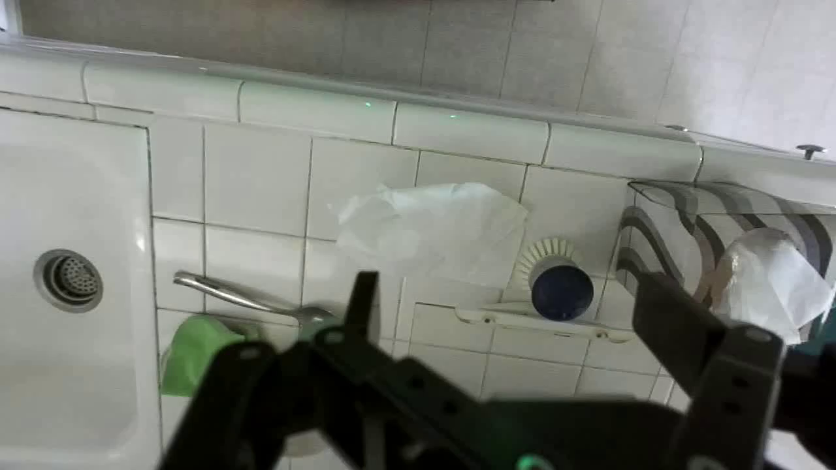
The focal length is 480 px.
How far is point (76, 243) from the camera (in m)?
0.752
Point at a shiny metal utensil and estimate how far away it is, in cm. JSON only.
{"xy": [311, 315], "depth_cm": 55.2}
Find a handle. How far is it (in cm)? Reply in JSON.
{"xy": [204, 284], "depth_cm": 54.4}
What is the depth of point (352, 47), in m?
1.344
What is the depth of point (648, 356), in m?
0.566
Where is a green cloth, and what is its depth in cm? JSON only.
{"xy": [204, 335], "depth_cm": 55.4}
